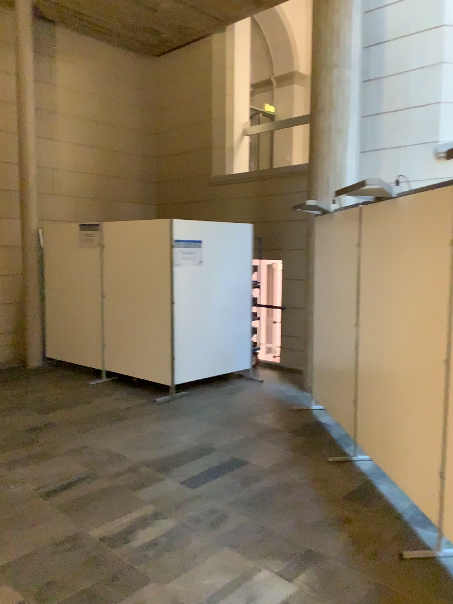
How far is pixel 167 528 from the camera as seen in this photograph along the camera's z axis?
9.37 feet

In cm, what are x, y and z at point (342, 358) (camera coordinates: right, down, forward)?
(98, 53, 420)

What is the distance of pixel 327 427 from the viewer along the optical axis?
445 cm

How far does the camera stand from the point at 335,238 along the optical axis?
14.0 feet

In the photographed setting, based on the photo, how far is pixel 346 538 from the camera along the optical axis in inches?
109

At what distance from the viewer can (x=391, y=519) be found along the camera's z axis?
297 centimetres

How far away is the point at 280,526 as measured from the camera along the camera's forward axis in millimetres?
2879

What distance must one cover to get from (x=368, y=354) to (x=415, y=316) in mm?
793

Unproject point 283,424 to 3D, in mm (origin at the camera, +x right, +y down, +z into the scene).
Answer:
(524, 1176, 4543)

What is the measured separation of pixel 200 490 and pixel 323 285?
2.15m

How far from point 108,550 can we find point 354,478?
1738 mm

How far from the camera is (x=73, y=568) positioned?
2498mm

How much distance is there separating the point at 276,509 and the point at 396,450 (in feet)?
2.78

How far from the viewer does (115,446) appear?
4016mm

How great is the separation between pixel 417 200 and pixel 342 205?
1134 millimetres

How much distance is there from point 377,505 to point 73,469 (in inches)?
82.6

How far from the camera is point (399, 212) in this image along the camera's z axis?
123 inches

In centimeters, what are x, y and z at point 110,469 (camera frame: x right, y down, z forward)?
(-83, 125, 360)
